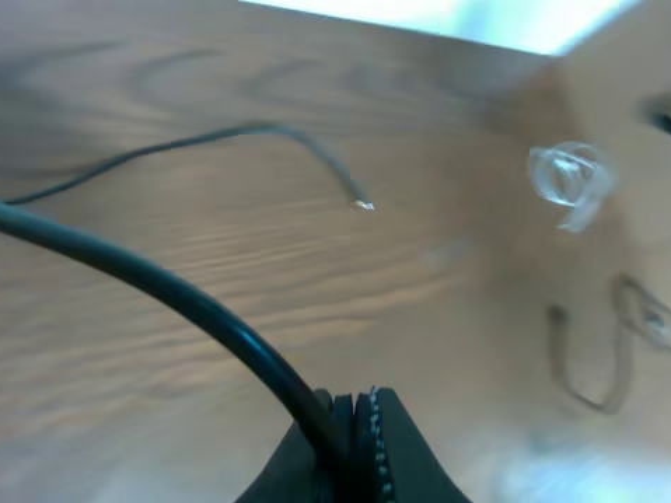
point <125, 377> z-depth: 30.8 cm.
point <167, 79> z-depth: 39.6 cm.
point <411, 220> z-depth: 51.0 cm.
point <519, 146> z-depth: 69.7 cm.
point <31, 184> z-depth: 31.4 cm.
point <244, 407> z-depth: 34.5 cm.
